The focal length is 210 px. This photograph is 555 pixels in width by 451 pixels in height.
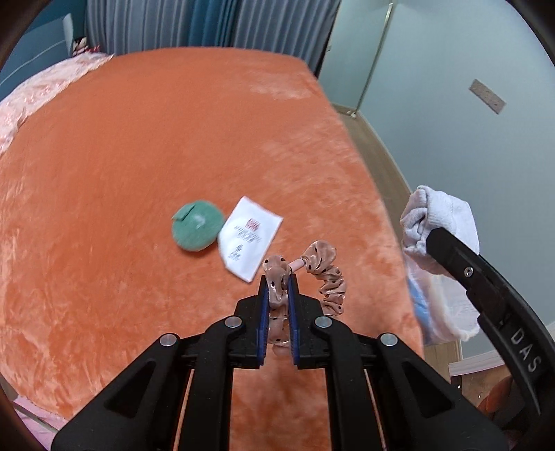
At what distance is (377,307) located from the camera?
0.886ft

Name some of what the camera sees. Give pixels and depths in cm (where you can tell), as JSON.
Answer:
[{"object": "orange plush bed cover", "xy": [156, 156], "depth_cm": 34.8}, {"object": "pink polka-dot scrunchie", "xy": [324, 274], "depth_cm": 13.5}, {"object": "pink quilt", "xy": [31, 101]}, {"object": "white printed packet", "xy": [248, 238], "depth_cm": 27.8}]

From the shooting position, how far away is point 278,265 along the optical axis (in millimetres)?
123

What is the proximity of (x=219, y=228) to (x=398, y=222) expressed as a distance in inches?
46.03

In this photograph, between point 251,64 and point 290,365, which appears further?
point 251,64

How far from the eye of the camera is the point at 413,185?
1201 mm

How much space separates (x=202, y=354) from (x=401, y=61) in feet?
6.551

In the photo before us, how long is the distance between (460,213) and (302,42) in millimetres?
1971

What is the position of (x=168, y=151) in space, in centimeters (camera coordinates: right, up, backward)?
(-21.5, 14.6, -36.1)

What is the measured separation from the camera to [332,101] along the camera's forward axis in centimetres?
182.5

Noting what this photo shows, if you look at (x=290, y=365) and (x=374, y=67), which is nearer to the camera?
(x=290, y=365)

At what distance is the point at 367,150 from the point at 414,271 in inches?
56.81

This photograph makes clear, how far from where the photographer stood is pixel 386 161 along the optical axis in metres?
1.436

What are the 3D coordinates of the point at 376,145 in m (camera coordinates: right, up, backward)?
(0.816, 0.660, -1.554)

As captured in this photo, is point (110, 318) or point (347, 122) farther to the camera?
point (347, 122)

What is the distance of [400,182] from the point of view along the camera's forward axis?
1303mm

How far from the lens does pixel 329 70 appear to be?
155.7 cm

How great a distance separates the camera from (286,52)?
140.0 cm
